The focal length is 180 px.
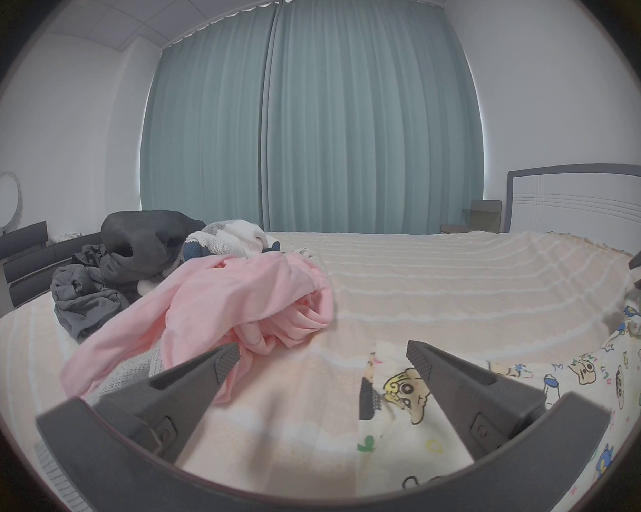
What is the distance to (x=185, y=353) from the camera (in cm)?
8.2

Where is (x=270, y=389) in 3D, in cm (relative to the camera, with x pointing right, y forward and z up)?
(-4.0, 11.9, -10.6)

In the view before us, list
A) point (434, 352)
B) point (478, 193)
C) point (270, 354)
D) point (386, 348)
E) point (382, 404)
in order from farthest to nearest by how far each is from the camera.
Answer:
1. point (478, 193)
2. point (270, 354)
3. point (386, 348)
4. point (382, 404)
5. point (434, 352)

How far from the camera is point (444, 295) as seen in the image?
0.850 feet

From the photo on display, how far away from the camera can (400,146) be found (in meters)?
1.069

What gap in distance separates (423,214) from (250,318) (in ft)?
4.560

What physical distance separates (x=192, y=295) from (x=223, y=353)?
6.1cm

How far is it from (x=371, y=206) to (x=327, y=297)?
3.667 feet

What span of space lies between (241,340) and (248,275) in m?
0.054

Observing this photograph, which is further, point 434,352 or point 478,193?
point 478,193

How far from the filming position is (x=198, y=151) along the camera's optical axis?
1.246 meters

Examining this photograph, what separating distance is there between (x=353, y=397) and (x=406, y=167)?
1370 mm

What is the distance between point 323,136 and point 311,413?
1393 mm

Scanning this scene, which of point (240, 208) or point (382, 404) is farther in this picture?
point (240, 208)

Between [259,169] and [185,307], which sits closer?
[185,307]

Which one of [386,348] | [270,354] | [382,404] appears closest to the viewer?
[382,404]

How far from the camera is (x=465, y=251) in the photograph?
532mm

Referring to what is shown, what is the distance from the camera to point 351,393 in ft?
0.379

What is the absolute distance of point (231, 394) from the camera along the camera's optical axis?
111 mm

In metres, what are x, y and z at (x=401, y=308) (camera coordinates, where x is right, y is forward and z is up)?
(0.116, 0.238, -0.075)

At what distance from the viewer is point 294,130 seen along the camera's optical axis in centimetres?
112.7

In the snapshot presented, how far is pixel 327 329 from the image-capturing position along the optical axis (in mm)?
192

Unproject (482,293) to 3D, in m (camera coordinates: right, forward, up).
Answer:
(0.290, 0.246, -0.068)
